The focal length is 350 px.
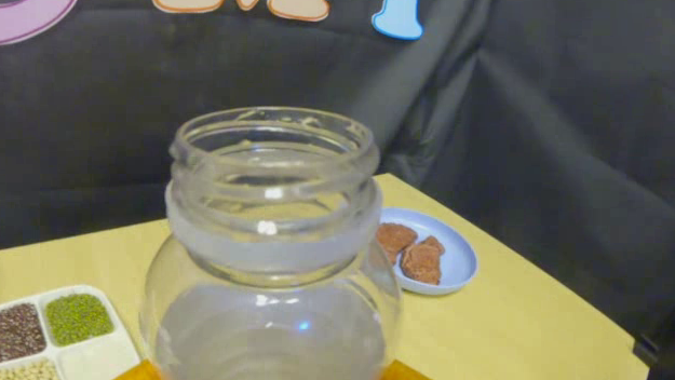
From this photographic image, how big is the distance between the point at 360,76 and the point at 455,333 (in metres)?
0.595

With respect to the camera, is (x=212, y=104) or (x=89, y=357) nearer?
(x=89, y=357)

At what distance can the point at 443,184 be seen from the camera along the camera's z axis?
1086 millimetres

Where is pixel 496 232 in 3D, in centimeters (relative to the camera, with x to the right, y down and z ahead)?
(51.7, 14.5, 105.5)

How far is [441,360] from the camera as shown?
13.85 inches

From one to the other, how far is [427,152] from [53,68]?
35.19 inches

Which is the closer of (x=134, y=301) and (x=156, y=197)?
(x=134, y=301)

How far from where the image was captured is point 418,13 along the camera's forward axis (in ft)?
2.490

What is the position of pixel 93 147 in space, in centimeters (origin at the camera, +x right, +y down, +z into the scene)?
(-36.4, -8.2, 44.1)

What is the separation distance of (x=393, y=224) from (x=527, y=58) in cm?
80.4

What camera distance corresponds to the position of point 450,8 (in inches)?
31.95

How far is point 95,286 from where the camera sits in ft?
0.985

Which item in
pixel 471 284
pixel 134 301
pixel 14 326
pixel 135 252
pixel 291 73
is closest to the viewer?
pixel 14 326

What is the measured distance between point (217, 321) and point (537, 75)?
3.740 ft

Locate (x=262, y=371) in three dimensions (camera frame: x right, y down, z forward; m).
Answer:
(-0.015, 0.047, 0.068)

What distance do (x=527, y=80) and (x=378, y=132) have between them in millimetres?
550

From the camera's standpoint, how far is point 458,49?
90.4 centimetres

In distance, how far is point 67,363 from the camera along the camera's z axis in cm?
19.8

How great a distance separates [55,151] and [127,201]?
0.539 ft

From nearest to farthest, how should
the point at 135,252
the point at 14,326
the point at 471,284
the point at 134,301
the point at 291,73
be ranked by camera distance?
the point at 14,326
the point at 134,301
the point at 135,252
the point at 471,284
the point at 291,73

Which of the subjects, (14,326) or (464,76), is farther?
(464,76)

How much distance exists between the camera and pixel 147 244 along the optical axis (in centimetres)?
39.0

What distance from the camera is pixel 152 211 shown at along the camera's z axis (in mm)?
563
